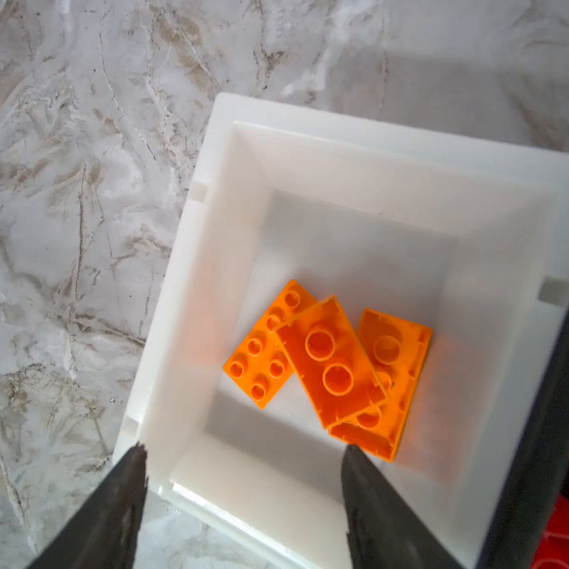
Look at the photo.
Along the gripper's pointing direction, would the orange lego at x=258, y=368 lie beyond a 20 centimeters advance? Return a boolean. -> false
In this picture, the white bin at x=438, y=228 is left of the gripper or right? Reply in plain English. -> From what I can see, right.
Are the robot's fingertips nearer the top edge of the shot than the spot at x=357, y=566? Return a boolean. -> True.
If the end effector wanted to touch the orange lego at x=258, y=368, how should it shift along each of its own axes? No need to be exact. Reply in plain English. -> Move the gripper 1 centimeter right, 3 centimeters down and 8 centimeters forward.
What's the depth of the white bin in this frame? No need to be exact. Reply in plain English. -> It's about 15 centimeters away.
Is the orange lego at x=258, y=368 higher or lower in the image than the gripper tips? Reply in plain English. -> The orange lego at x=258, y=368 is higher in the image.
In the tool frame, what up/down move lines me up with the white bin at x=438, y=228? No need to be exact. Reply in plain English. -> In the gripper's own frame, the vertical correction needed to align with the white bin at x=438, y=228 is 4 centimeters up.
